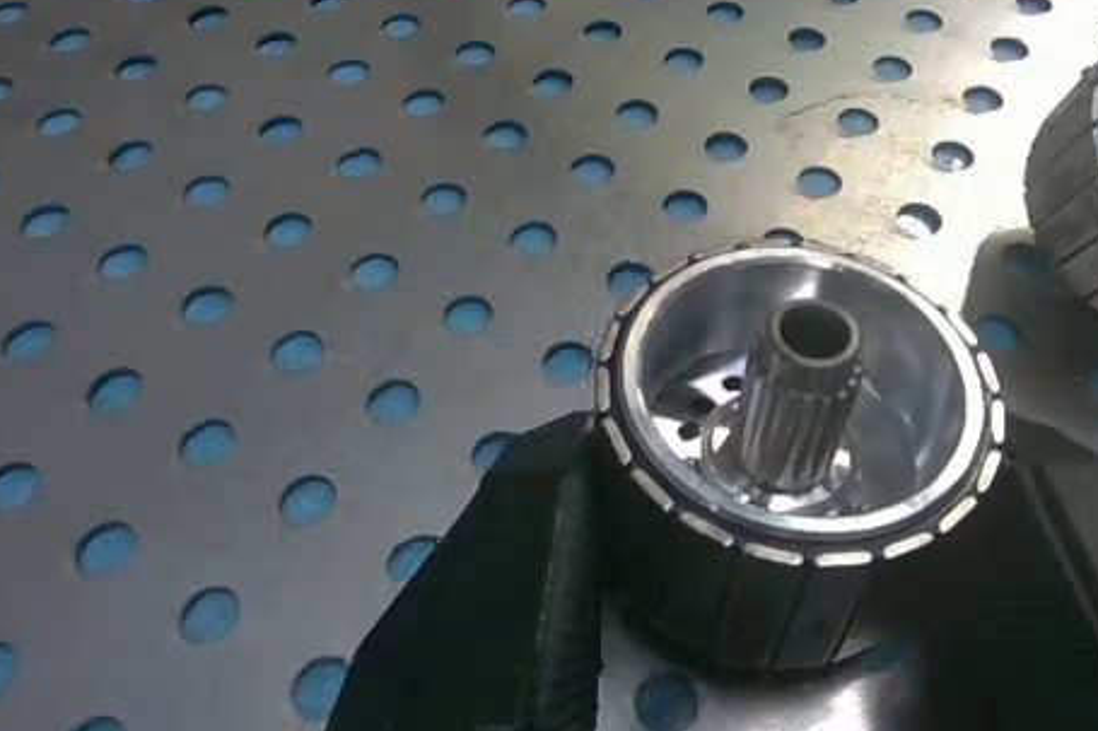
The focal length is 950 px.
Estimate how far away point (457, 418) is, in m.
0.11
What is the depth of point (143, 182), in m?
0.14
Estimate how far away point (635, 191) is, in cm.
13.8
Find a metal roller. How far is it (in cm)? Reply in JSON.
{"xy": [795, 457], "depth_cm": 8.9}
